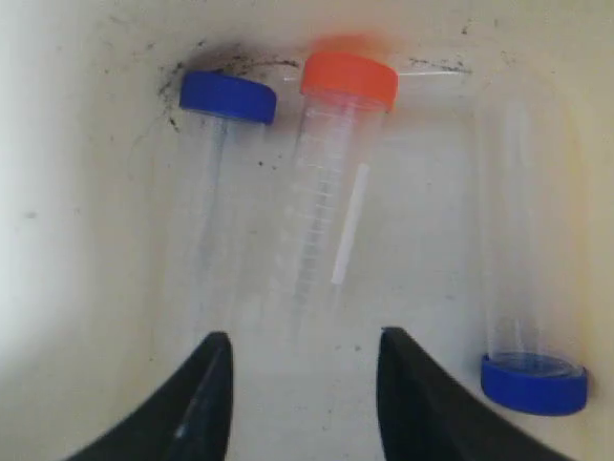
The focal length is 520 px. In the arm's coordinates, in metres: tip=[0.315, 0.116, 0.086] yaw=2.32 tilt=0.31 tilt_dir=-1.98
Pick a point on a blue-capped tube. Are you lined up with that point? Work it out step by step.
Blue-capped tube: at (227, 97)
Going straight down, the gripper lands at: (328, 292)
Offset right in the image ≈ -0.037 m
Offset up in the image ≈ 0.074 m
Image right, in the arm's axes = (cos(yaw), sin(yaw)) = (cos(2.32), sin(2.32)) = (-0.681, 0.732)
Image up, in the arm's axes = (-sin(yaw), cos(yaw)) = (-0.732, -0.681)
Move = offset right × image right + offset up × image up = -0.037 × (-0.681, 0.732) + 0.074 × (-0.732, -0.681) = (-0.029, -0.077) m
Goal = tip + move = (0.315, 0.116) + (-0.029, -0.077) = (0.286, 0.039) m
Length of the move = √((-0.029)² + (-0.077)²) = 0.082 m
Lined up (within 0.02 m)? 0.082 ≥ 0.02, so no
